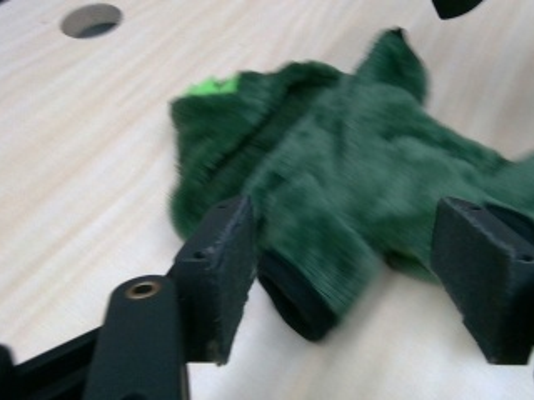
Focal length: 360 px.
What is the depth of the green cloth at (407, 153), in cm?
19.3
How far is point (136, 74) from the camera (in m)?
0.273
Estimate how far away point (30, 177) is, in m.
0.223
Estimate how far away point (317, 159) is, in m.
0.177
